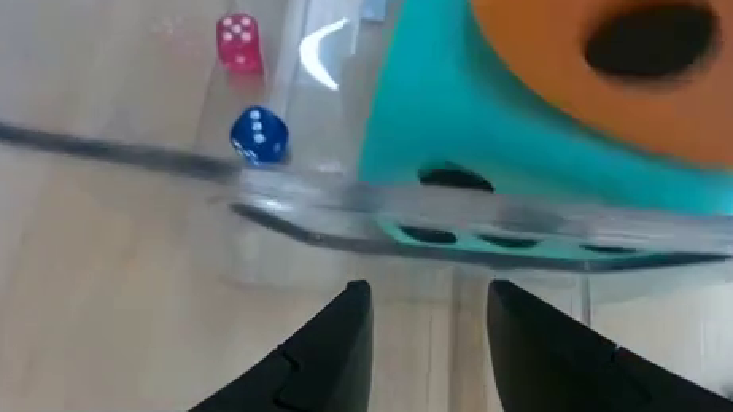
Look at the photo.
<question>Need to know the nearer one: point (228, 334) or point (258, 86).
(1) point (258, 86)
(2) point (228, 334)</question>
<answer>(2) point (228, 334)</answer>
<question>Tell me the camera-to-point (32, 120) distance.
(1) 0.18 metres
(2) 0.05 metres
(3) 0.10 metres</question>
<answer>(1) 0.18 metres</answer>
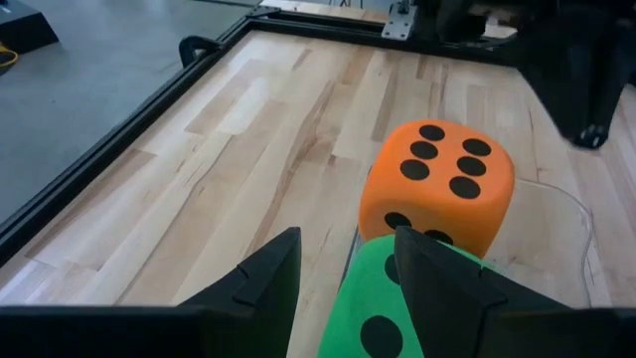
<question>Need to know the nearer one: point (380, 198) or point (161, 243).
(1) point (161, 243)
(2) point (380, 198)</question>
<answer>(2) point (380, 198)</answer>
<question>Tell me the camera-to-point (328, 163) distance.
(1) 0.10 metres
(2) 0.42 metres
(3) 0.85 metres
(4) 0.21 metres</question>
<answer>(2) 0.42 metres</answer>
